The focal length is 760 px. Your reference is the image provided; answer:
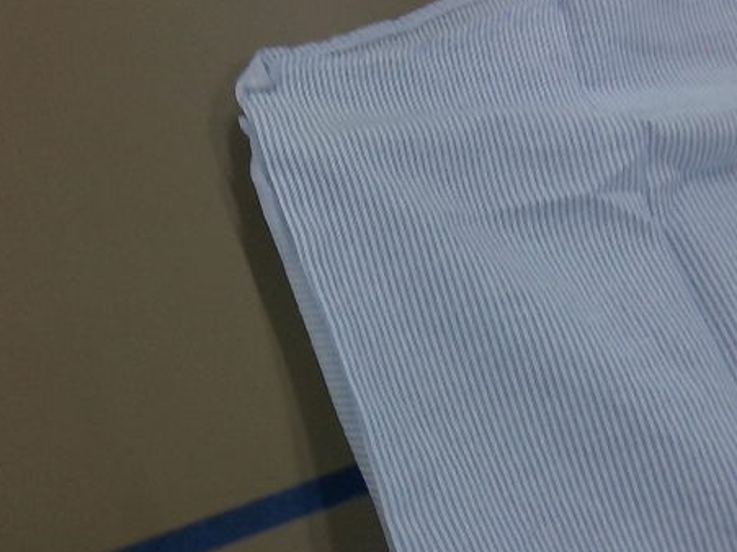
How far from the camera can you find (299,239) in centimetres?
25.1

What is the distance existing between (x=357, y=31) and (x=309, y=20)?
0.020 meters

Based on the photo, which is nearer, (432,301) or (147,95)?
(432,301)

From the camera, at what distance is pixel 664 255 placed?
0.264 m

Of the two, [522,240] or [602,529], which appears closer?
[602,529]

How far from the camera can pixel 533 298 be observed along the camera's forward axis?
9.64 inches

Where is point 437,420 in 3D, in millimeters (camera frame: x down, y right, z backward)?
(44, 21, -228)

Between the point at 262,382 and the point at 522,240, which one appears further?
the point at 522,240

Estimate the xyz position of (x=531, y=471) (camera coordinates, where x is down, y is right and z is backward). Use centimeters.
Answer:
(5.8, 4.9, -22.4)

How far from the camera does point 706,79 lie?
307mm

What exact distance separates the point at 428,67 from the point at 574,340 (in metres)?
0.121

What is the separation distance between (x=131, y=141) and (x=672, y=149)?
194 mm

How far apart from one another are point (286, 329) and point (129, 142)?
89mm

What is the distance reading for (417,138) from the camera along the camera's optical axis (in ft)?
0.895

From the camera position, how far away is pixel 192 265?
0.252 meters

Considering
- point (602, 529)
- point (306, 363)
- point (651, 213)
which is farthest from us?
point (651, 213)

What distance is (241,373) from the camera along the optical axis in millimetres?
237

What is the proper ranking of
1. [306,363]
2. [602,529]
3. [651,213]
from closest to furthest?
[602,529], [306,363], [651,213]

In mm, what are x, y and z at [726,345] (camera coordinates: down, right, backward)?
(23, 119, -250)

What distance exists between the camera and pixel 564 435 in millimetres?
228

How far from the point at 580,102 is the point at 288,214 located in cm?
12.2

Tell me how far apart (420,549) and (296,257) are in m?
0.100

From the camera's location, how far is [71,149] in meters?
0.266
